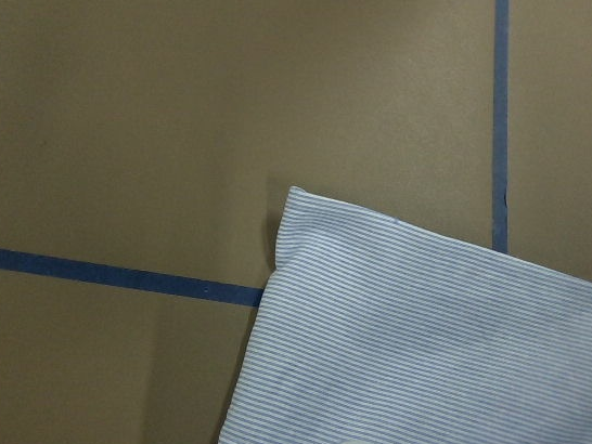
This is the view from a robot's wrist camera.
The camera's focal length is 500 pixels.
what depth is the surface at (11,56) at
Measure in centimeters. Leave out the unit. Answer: 27.8
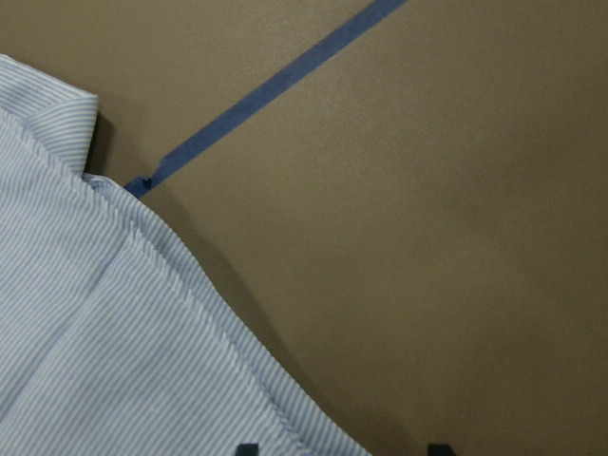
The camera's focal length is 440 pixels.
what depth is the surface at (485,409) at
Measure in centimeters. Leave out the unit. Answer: 15.5
